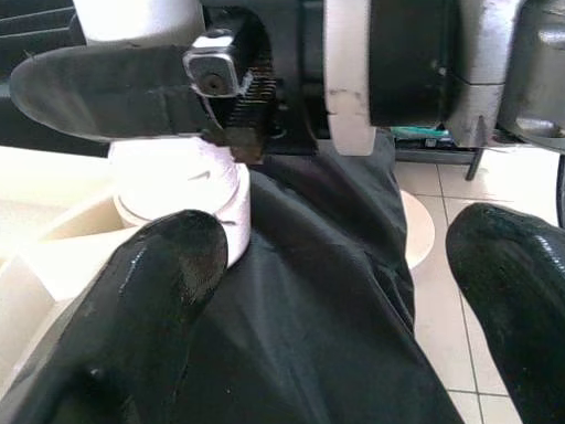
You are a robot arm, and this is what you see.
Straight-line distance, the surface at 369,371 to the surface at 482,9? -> ~14.6 centimeters.
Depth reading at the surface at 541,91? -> ~9.1 centimeters.
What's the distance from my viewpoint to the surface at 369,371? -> ~18.7 centimeters.
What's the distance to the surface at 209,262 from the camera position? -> ~9.1 centimeters.
